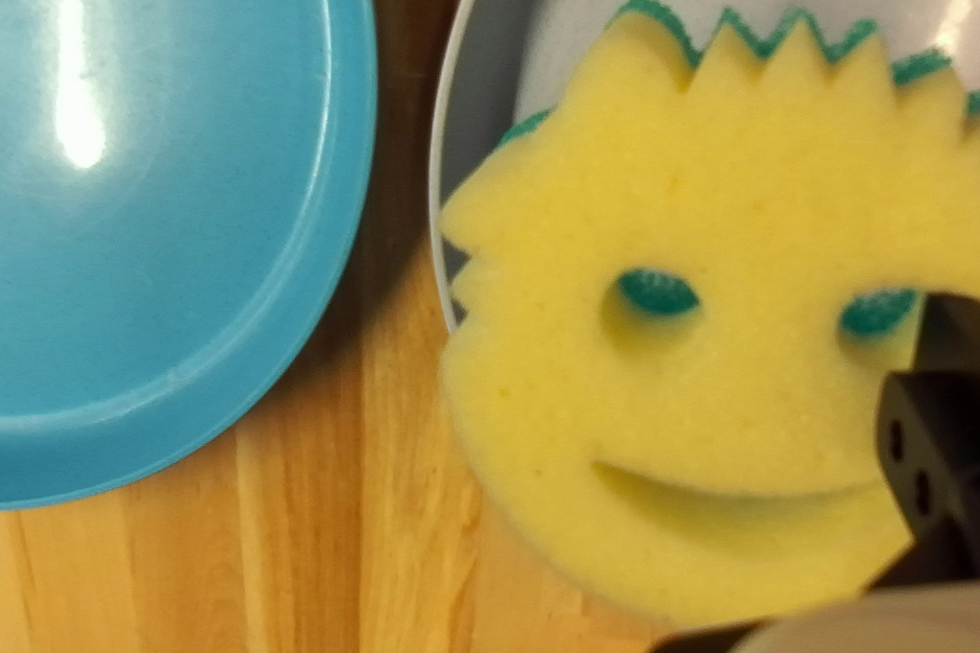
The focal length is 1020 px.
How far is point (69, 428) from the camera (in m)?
0.276
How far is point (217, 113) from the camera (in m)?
0.241
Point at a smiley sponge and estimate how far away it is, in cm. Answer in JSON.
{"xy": [715, 221], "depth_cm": 14.1}
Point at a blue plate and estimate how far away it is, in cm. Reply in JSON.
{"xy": [19, 70], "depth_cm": 23.9}
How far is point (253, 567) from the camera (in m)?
0.306
